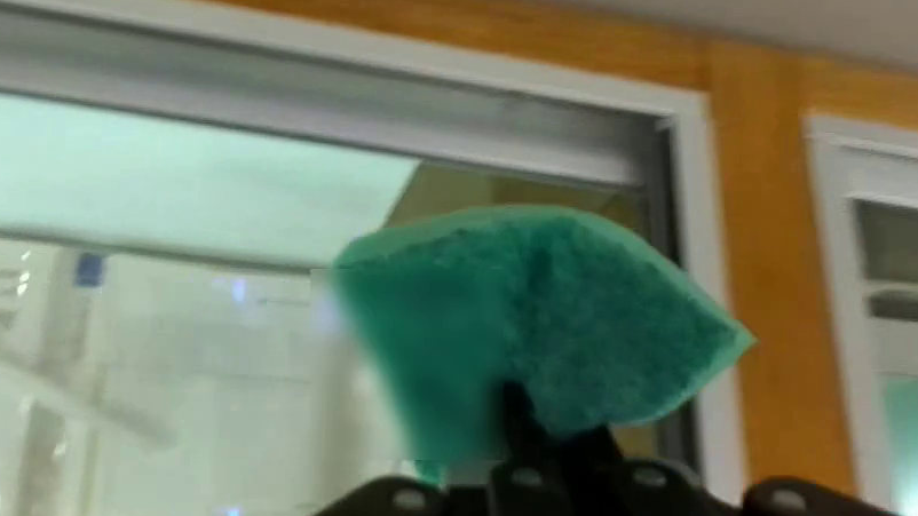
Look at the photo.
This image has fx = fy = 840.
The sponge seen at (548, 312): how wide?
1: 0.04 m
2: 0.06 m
1

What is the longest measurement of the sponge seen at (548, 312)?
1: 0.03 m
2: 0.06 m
2

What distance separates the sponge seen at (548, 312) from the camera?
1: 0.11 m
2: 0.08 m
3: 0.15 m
3

